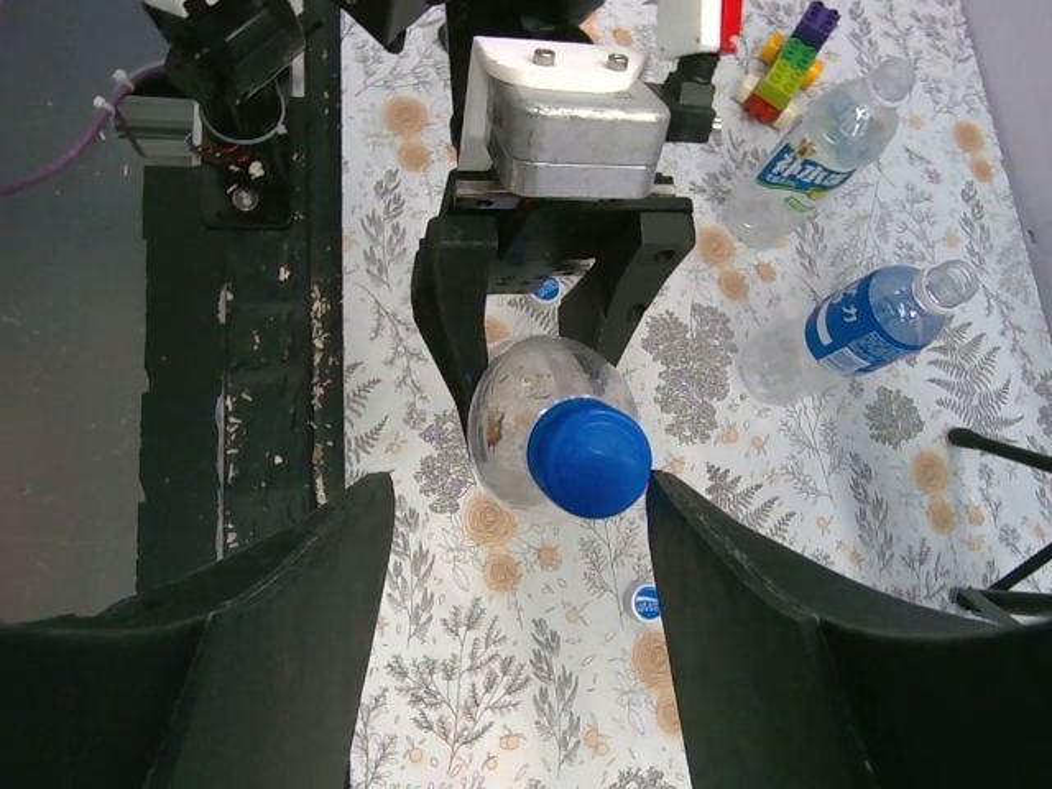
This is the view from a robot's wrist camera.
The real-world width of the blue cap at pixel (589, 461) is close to 3.2 centimetres.
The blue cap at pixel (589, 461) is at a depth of 16.0 centimetres.
